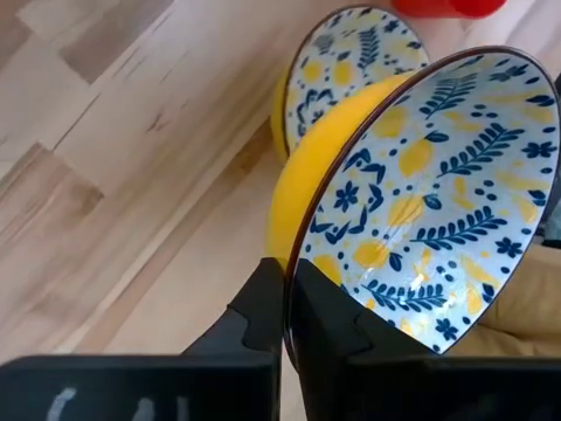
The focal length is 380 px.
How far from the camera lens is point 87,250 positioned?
21.1 cm

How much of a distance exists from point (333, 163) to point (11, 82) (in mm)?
175

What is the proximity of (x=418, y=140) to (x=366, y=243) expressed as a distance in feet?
0.156

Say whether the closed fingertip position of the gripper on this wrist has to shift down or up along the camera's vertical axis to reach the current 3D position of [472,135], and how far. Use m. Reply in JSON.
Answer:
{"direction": "up", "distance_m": 0.050}

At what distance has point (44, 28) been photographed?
0.595ft

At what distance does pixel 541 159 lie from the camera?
0.151 metres

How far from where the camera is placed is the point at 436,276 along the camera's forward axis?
0.172m

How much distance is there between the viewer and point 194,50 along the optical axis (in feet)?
0.733

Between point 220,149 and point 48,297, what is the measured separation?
13.4 cm

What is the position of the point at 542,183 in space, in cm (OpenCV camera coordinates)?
(10.2, -1.1, 15.4)

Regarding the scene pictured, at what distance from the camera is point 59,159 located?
19.5 centimetres

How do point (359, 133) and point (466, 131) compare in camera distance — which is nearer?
point (359, 133)

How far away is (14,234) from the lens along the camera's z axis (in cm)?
18.9

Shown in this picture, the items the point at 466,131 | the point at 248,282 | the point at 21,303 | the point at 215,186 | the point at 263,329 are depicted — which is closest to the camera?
the point at 263,329

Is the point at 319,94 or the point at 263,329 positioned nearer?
the point at 263,329

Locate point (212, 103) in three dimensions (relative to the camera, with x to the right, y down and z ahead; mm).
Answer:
(-43, -67, 235)

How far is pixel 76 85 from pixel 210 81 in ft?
0.253

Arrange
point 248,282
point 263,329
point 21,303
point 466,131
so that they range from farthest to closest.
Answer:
point 21,303
point 466,131
point 248,282
point 263,329

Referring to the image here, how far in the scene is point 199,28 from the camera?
0.222m

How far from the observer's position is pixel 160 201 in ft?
0.750

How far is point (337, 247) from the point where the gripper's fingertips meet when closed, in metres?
0.052

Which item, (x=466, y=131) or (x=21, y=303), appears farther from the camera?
(x=21, y=303)

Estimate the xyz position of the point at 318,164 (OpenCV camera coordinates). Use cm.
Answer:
(1.0, -1.2, 10.2)

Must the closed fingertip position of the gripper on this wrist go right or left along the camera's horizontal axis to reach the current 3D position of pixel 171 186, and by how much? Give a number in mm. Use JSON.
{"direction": "left", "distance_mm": 70}

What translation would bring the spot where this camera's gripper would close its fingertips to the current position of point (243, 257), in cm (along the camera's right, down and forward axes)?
(-2.9, 1.3, 15.7)

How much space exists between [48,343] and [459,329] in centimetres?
21.6

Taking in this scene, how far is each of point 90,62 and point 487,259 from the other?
0.711 ft
